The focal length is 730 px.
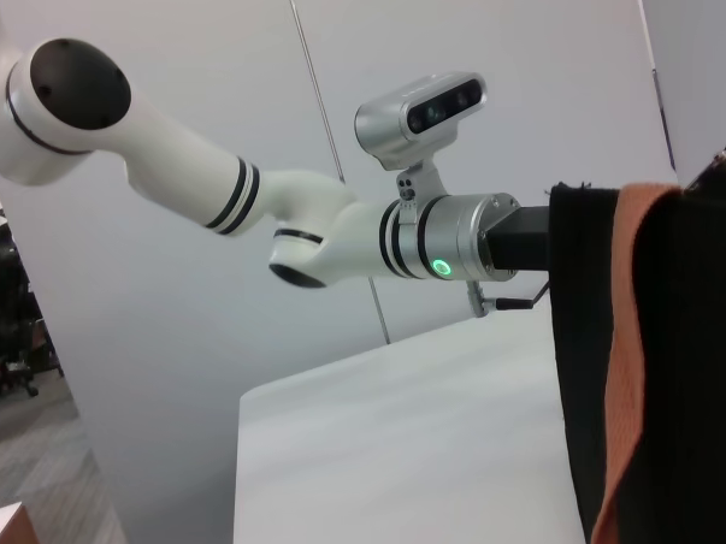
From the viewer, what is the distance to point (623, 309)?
0.943 feet

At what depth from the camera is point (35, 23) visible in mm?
815

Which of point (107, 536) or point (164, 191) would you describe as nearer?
point (164, 191)

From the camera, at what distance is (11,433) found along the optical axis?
382.5cm

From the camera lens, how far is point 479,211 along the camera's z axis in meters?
0.462

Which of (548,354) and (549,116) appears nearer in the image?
(548,354)

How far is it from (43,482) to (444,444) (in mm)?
2861

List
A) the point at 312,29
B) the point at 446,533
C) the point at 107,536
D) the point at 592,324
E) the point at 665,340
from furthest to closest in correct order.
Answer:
the point at 107,536 > the point at 312,29 > the point at 446,533 > the point at 592,324 > the point at 665,340

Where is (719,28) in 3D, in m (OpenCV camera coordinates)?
(0.379, -0.259, 0.781)

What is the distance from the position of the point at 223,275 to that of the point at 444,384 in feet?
1.061

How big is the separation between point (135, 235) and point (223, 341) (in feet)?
0.542

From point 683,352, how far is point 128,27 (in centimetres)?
73.4

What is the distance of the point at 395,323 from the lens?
918 mm

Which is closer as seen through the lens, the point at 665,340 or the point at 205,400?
the point at 665,340

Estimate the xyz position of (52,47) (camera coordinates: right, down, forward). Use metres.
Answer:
(-0.192, -0.139, 0.458)

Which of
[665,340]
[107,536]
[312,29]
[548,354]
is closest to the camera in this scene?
[665,340]

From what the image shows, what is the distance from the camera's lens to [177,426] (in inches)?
36.05

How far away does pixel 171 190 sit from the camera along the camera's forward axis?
1.705 feet

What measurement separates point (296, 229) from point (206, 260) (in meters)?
0.348

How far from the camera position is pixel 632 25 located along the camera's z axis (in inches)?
35.36

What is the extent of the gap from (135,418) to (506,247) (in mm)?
620

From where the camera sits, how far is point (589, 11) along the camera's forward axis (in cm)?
89.0

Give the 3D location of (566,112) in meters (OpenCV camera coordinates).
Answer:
(0.252, -0.198, 0.907)
